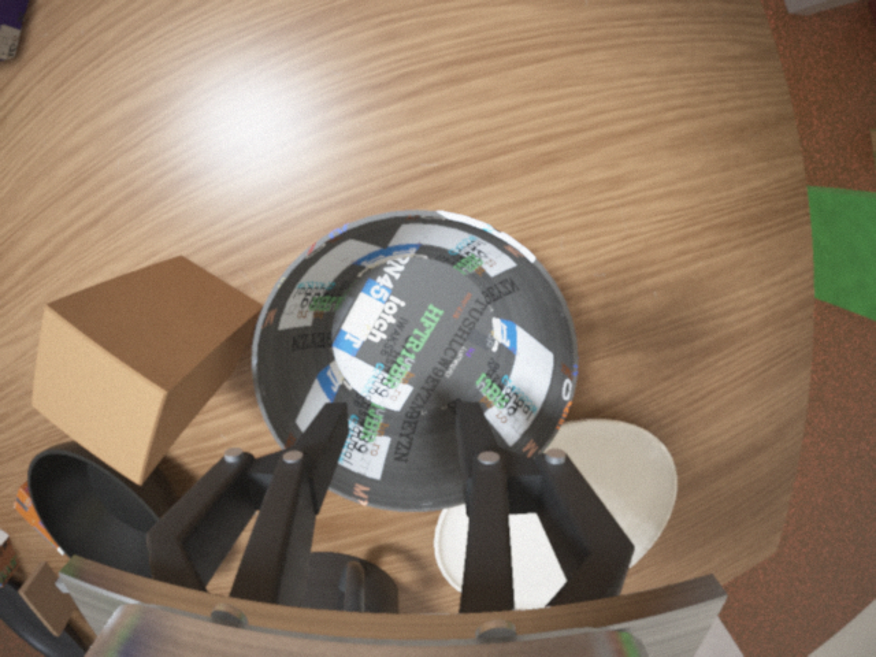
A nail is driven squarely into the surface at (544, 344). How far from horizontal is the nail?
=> Approximately 22°
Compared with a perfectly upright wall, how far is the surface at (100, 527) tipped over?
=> Approximately 32°
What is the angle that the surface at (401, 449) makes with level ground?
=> Approximately 65°
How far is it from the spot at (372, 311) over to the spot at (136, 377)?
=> Approximately 4.4 inches
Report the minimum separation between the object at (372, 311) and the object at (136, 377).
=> Approximately 0.5 inches
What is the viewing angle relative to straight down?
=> Approximately 18°
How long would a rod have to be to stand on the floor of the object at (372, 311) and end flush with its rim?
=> Approximately 2.0 inches
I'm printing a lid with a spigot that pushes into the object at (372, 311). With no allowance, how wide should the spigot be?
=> Approximately 4.7 inches
